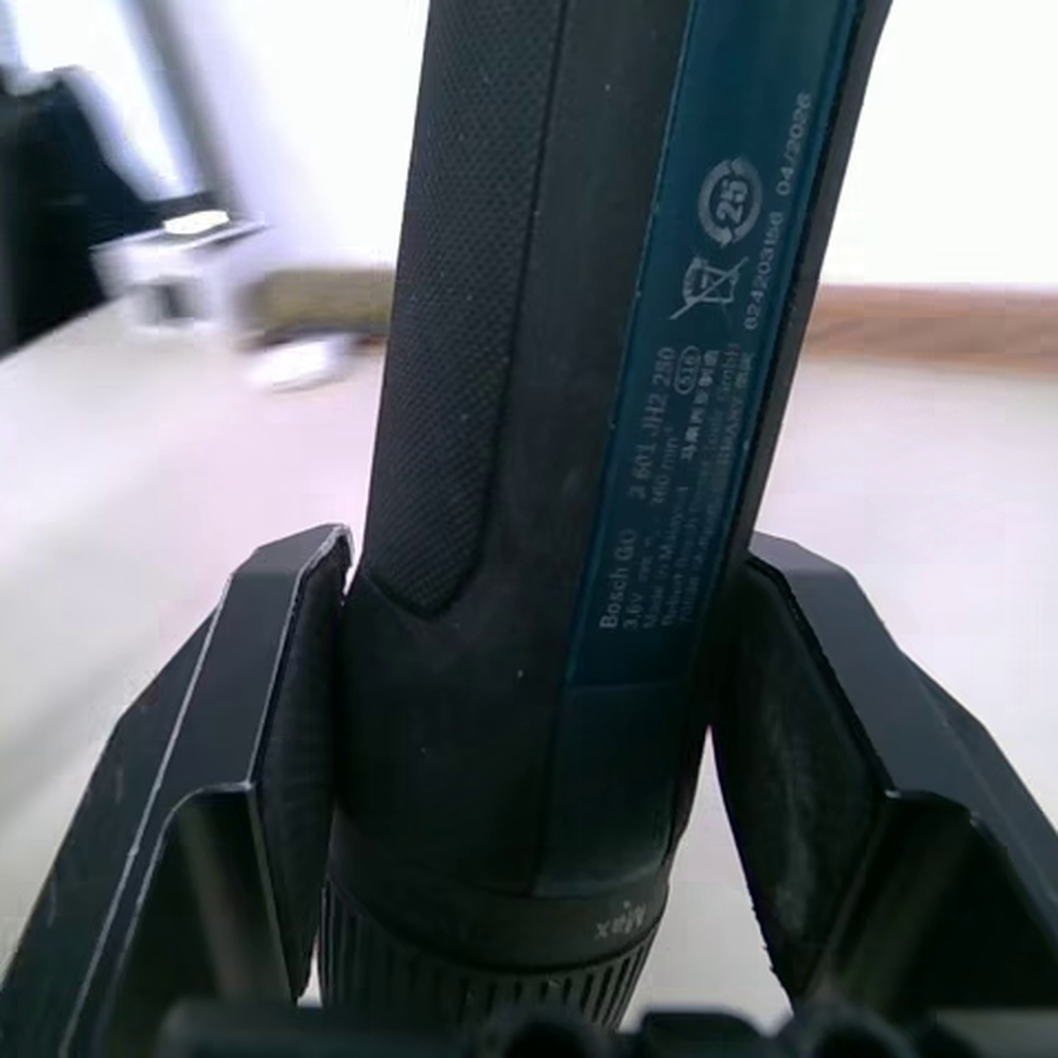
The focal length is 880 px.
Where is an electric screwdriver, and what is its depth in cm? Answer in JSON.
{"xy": [629, 164], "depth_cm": 5.9}
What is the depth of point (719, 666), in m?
0.077
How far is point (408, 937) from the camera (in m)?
0.082
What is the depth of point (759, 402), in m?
0.067
